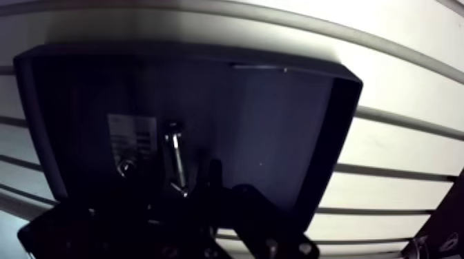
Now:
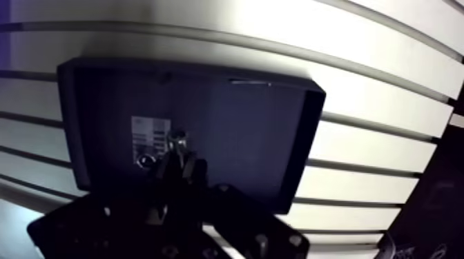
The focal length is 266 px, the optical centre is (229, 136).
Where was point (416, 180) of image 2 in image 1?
[451, 184]
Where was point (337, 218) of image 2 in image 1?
[360, 227]
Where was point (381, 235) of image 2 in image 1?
[406, 242]
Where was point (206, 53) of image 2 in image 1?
[198, 29]
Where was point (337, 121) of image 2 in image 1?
[367, 116]
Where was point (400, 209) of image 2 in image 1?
[429, 215]
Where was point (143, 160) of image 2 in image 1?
[126, 167]
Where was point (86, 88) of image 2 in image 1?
[54, 81]
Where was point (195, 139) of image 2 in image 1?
[190, 139]
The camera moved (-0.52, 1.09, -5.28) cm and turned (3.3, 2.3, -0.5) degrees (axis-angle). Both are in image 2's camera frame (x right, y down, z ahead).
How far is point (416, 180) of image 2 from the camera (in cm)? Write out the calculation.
Match in image 1: (451, 184)
Lens distortion: too large to triangulate
Estimated depth ≈ 26.7 cm
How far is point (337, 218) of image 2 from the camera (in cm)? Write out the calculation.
Match in image 1: (360, 227)
Lens distortion: too large to triangulate
Estimated depth ≈ 29.1 cm
